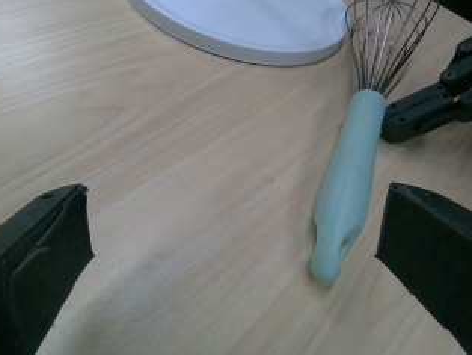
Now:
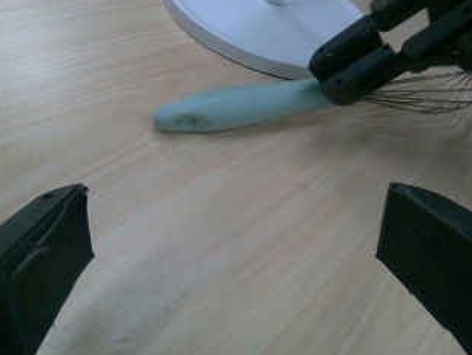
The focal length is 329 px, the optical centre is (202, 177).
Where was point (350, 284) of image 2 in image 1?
[315, 282]
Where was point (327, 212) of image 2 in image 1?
[293, 206]
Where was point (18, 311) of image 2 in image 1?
on the gripper
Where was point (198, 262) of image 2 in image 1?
[150, 268]
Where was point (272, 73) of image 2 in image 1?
[238, 59]
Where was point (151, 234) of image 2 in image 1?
[99, 241]
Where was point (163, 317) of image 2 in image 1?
[109, 331]
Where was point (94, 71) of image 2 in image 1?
[42, 65]
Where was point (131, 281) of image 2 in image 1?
[75, 293]
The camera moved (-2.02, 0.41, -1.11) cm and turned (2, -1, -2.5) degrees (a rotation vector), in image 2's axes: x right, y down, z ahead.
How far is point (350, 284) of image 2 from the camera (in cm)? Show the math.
Match in image 1: (315, 282)
Lens distortion: small
Corrected for the turn = (315, 282) rotated by (-2, 1, 2.5) degrees = (318, 301)
Shift in x = 318 - 350 = -32 px
Pixels from centre = 318 - 202 = 116 px
Depth = (focal length * move right - pixels from centre * move ahead) / shift = (329 * (-2.02) - 116 * (-1.11)) / (-32) = (-664.58 - (-128.76)) / (-32) = -535.82 / (-32) = 16.7 cm
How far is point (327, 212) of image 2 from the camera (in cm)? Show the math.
Match in image 1: (293, 206)
Lens distortion: small
Corrected for the turn = (293, 206) rotated by (-2, 1, 2.5) degrees = (298, 222)
Shift in x = 298 - 327 = -29 px
Pixels from centre = 298 - 202 = 96 px
Depth = (focal length * move right - pixels from centre * move ahead) / shift = (329 * (-2.02) - 96 * (-1.11)) / (-29) = (-664.58 - (-106.56)) / (-29) = -558.02 / (-29) = 19.2 cm
